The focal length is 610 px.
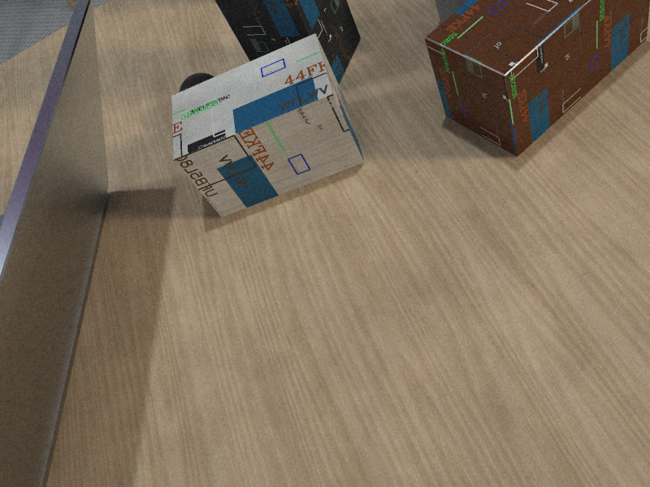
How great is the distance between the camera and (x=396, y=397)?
357 millimetres

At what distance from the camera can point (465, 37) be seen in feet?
1.276

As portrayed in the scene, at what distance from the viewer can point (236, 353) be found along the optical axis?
413 mm

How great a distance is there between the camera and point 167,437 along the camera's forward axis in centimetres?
39.6

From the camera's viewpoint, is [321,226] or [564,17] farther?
[321,226]

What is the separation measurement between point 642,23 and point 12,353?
44.2 centimetres

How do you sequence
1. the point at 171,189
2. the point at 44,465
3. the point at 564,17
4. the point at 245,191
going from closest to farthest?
the point at 564,17
the point at 44,465
the point at 245,191
the point at 171,189

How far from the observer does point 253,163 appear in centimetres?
44.7

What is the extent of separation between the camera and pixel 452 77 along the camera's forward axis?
411mm

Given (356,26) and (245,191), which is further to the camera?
(356,26)

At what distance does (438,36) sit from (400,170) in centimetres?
9.7

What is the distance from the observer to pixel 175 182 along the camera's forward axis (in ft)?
1.744

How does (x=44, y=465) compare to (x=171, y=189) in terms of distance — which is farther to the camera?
(x=171, y=189)

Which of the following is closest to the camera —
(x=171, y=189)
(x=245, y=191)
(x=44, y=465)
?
(x=44, y=465)

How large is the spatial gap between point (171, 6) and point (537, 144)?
477mm

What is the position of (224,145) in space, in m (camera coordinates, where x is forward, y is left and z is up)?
(0.428, 0.071, 0.069)

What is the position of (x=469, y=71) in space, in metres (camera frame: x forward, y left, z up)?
(0.389, -0.092, 0.110)

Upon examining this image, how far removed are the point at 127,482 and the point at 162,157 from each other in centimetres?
28.6

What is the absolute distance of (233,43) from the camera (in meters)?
0.617

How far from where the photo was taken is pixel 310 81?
423 mm

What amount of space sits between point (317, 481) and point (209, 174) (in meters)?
0.227

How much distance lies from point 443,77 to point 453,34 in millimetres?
34

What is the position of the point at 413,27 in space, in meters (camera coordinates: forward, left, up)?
(0.532, -0.077, 0.189)
